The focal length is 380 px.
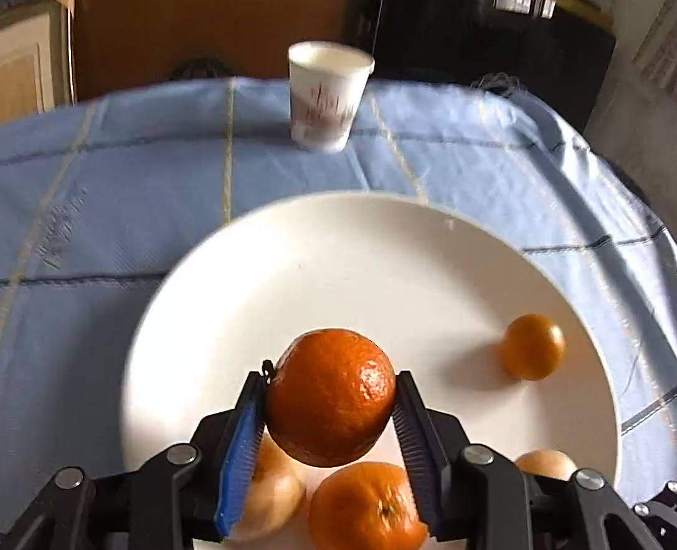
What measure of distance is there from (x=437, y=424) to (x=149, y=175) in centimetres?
28.8

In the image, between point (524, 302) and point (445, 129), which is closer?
point (524, 302)

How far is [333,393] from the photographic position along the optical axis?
0.101 m

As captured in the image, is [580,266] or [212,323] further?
[580,266]

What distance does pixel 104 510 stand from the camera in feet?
0.189

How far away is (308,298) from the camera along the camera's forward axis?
0.220 metres

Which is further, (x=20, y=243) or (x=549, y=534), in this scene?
(x=20, y=243)

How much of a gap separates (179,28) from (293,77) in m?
0.852

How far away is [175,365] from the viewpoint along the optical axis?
0.532ft

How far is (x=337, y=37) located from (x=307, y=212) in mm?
993

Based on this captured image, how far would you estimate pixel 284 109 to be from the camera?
0.371 meters

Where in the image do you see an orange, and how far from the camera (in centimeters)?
(331, 397), 10.1 centimeters

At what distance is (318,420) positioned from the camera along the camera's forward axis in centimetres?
10.0

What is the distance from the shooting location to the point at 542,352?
18.5 cm

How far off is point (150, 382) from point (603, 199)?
0.491 metres

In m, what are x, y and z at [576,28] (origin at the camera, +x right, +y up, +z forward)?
(0.846, 0.881, 0.954)

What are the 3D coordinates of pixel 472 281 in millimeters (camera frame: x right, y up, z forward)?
(88, -4, 243)

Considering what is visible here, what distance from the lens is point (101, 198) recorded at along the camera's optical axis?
0.256 meters
